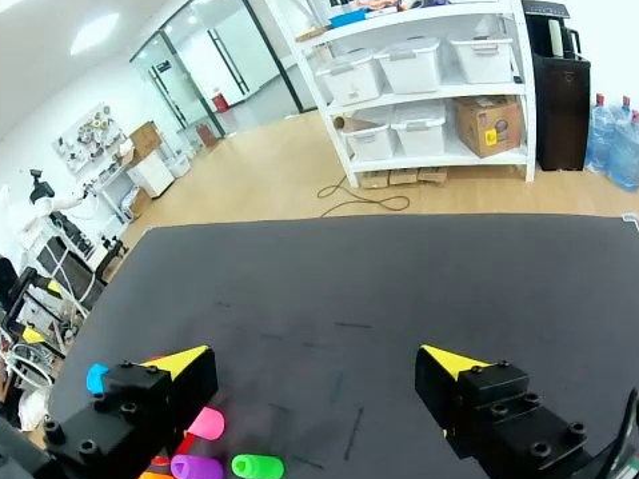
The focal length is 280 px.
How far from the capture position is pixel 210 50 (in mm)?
3045

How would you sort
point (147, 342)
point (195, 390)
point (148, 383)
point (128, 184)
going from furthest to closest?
1. point (128, 184)
2. point (147, 342)
3. point (195, 390)
4. point (148, 383)

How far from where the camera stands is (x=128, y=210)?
3.343 m

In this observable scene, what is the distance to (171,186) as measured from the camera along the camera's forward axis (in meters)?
3.660

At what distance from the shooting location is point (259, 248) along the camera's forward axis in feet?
1.571

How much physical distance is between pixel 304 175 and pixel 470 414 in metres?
2.171

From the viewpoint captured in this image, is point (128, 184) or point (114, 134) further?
point (128, 184)

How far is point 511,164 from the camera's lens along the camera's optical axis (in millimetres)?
1335

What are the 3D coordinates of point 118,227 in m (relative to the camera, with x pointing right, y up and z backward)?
(-2.953, 0.213, -3.375)

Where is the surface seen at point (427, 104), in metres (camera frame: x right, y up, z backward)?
(0.587, 0.749, -1.347)

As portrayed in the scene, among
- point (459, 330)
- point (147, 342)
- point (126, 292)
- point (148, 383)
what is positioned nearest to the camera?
point (148, 383)

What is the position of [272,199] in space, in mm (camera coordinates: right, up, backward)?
(-352, 303, -2100)

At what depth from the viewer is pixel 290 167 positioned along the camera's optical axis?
2.357 metres

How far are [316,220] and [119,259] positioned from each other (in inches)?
129.80

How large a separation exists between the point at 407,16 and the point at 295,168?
62.23 inches

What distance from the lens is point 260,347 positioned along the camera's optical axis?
0.336 metres

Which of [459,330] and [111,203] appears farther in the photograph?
[111,203]

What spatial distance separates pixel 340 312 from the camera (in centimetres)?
32.8

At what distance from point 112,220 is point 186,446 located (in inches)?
166.04

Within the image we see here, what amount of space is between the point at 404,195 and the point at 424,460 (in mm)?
1481

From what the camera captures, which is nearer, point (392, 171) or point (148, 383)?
point (148, 383)

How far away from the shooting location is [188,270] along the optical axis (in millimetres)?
528

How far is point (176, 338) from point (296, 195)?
5.442 ft
